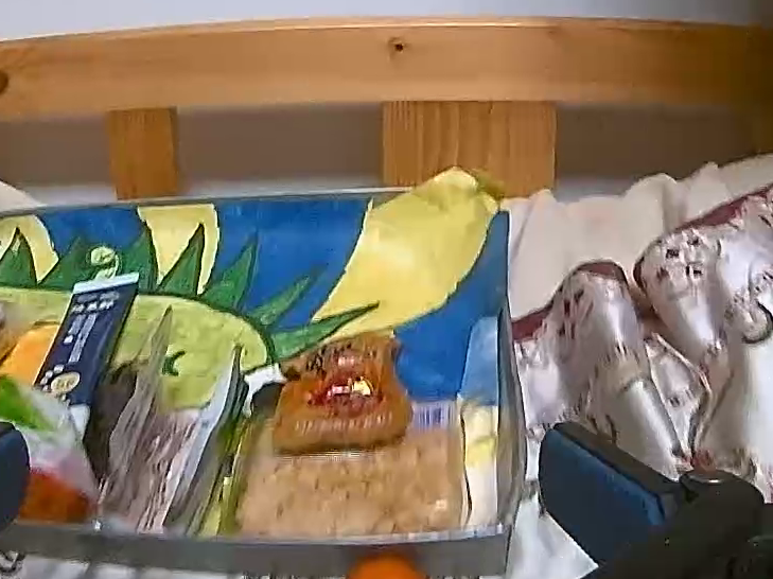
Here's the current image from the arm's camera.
Input: If you tore the picture into two strips with a vertical tear separating the orange-brown packet at (x=343, y=398) from the dark blue packet at (x=90, y=344), which strip would the orange-brown packet at (x=343, y=398) be on, the left or right strip?
Output: right
Input: True or false: from the camera, it is false that the orange-brown packet at (x=343, y=398) is right of the dark blue packet at (x=90, y=344)?
Output: false
